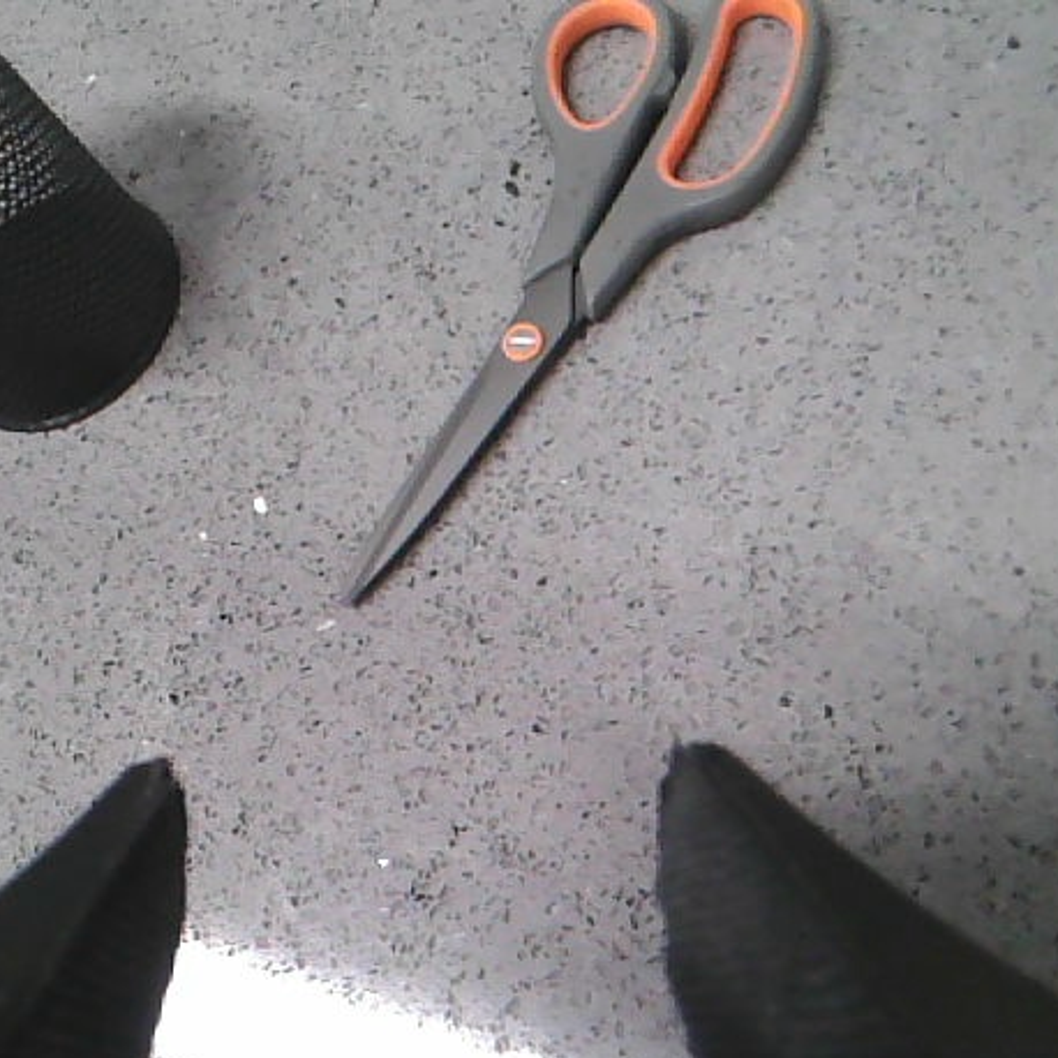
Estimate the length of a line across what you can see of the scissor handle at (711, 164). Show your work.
Real span ≈ 3.2 cm
Edges: (657, 136), (768, 193)
Apparent span = sqrt((768 - 657)^2 + (193 - 136)^2) = 125 px
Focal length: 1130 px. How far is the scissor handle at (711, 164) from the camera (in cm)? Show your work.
Depth = focal length * real span / apparent span = 1130 * 3.2 / 125 = 28.9 cm
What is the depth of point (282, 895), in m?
0.27
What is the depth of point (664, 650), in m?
0.26
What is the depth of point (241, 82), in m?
0.36
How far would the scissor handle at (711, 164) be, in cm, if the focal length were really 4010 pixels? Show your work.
Depth = focal length * real span / apparent span = 4010 * 3.2 / 125 = 102.7 cm
